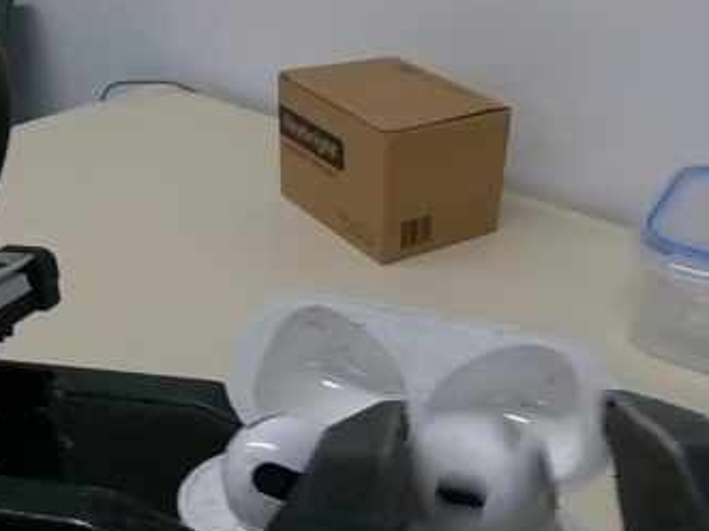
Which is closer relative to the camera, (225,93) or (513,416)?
(513,416)

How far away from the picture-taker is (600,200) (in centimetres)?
62.5

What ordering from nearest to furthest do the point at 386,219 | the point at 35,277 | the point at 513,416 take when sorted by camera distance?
the point at 513,416 → the point at 35,277 → the point at 386,219

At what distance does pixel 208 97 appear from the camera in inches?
32.11

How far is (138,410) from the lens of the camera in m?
0.133

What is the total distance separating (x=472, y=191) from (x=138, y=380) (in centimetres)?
44.6

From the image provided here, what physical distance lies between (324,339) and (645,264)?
1.264ft

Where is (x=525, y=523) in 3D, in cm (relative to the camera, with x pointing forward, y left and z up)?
(9.0, -1.9, -2.9)

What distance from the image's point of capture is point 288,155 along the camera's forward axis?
61.7cm

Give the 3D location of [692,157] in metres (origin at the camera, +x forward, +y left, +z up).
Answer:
(0.566, -0.235, 0.076)

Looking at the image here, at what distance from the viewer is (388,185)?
0.533 metres

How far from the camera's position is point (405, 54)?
69.4 cm

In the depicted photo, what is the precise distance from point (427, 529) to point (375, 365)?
2.9 centimetres

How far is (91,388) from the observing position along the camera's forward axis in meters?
0.136

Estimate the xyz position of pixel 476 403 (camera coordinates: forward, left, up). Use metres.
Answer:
(0.106, -0.016, -0.018)

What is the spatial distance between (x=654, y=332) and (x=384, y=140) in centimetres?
20.0

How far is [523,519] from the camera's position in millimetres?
90

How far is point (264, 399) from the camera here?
0.378ft

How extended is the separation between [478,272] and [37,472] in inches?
17.05

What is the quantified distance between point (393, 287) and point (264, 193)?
159 mm

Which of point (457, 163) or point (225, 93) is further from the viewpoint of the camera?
point (225, 93)

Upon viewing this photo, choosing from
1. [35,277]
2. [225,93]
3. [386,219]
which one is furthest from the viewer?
[225,93]

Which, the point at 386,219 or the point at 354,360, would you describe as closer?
the point at 354,360
